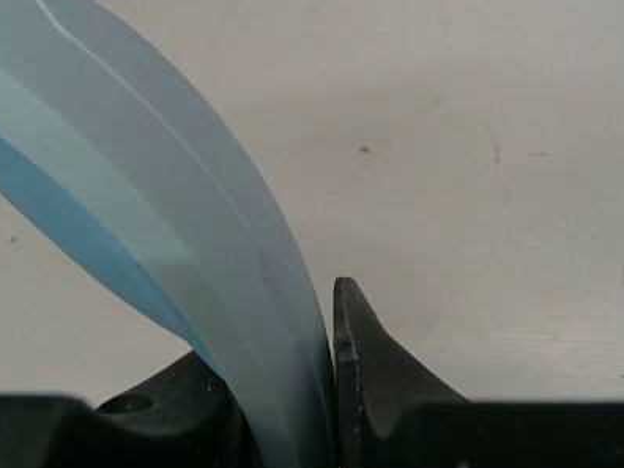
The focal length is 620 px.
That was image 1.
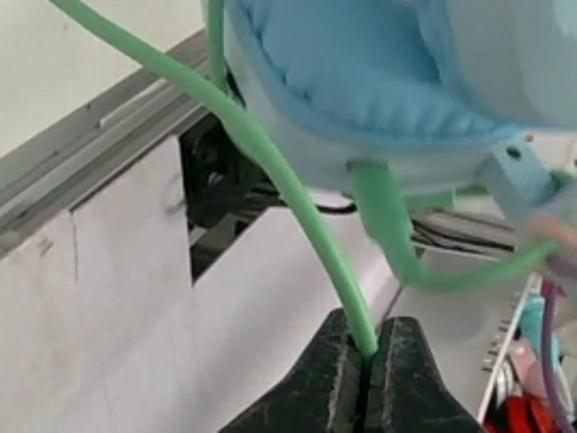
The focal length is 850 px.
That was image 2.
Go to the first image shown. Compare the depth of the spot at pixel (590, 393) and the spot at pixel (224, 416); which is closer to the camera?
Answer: the spot at pixel (224, 416)
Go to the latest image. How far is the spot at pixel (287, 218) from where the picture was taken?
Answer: 27.0 inches
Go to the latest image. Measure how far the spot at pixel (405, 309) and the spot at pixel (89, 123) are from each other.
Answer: 23.3 inches
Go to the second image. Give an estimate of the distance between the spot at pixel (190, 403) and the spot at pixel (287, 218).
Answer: 6.5 inches
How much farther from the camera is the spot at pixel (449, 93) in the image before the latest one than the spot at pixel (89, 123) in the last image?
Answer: 3.1 inches
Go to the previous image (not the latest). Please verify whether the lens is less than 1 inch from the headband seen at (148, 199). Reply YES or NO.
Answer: NO
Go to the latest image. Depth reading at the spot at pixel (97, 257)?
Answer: 18.5 inches
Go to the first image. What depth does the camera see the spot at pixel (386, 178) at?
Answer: 20.7 inches
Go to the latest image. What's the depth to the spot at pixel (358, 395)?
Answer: 4.1 inches
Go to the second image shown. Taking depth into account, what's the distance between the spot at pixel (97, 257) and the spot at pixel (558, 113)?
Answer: 14.5 inches
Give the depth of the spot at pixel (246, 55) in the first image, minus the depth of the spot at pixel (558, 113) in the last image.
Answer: 19.4 inches
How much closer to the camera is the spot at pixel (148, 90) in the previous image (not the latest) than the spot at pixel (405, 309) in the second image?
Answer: 34.8 inches
